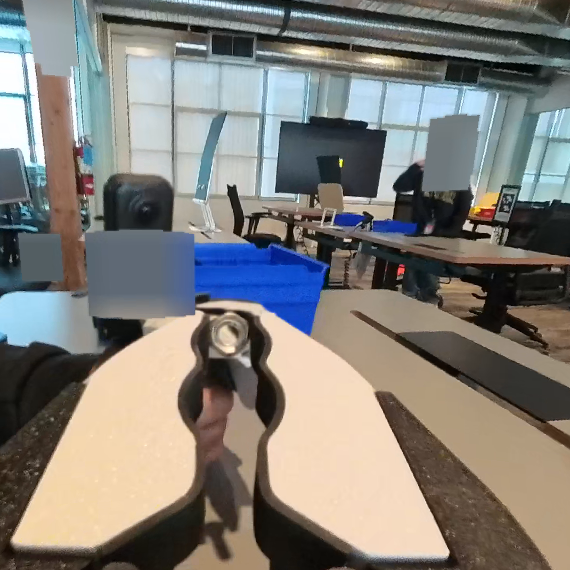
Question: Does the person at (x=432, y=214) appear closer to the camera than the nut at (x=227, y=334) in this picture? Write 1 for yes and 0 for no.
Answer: 0

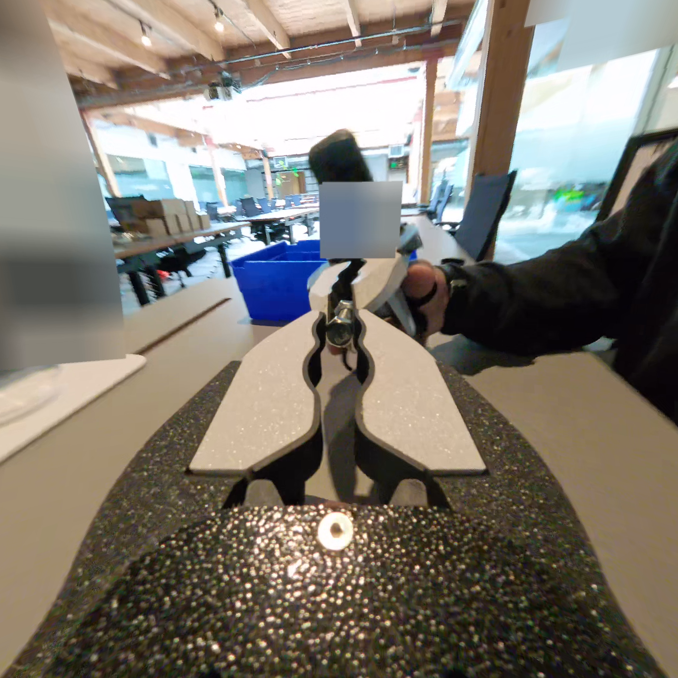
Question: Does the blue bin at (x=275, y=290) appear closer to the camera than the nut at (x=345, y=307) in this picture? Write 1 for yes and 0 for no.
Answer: 0

